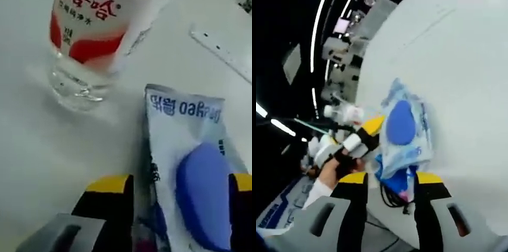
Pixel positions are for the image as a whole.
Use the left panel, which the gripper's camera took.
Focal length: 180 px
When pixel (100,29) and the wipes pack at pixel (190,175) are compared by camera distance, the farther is the wipes pack at pixel (190,175).
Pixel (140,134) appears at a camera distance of 0.159 m.
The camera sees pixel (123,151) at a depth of 0.148 m.
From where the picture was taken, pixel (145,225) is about 0.126 m away.
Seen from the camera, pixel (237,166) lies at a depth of 0.165 m.
